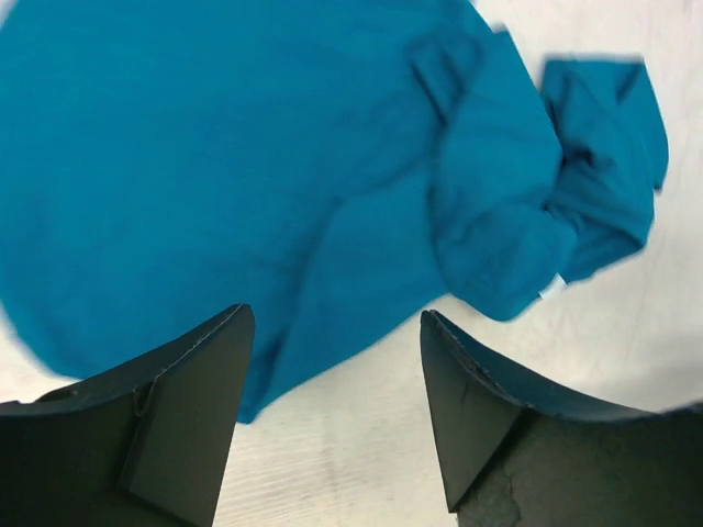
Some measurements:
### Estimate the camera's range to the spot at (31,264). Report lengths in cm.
Approx. 24.6 cm.

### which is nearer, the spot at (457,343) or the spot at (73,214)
The spot at (457,343).

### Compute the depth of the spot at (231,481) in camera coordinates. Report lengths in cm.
Approx. 28.8 cm.

